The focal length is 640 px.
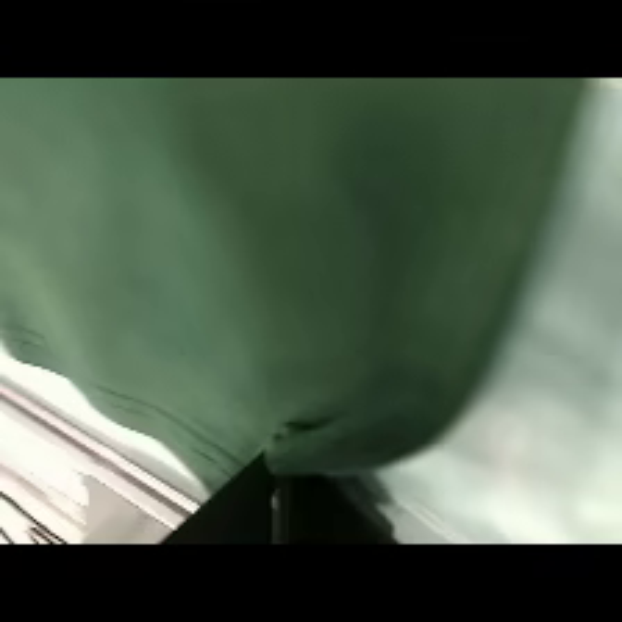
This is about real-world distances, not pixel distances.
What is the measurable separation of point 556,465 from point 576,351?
0.114ft

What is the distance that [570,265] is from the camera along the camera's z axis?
108 millimetres

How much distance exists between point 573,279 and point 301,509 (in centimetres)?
7.8

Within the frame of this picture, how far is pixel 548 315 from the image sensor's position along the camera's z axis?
117 millimetres

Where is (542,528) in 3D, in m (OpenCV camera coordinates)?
(0.068, 0.046, 0.159)

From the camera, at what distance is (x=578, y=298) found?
111 millimetres

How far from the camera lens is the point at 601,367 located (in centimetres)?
11.8

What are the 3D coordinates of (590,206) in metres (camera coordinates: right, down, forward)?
(0.050, -0.022, 0.099)

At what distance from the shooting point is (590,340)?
116 mm

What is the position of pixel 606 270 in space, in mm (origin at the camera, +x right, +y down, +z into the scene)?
(55, -12, 105)

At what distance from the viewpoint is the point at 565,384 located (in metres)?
0.125

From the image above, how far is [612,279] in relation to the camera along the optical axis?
0.344ft

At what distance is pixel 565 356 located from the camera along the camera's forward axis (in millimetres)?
121

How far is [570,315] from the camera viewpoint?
114 millimetres
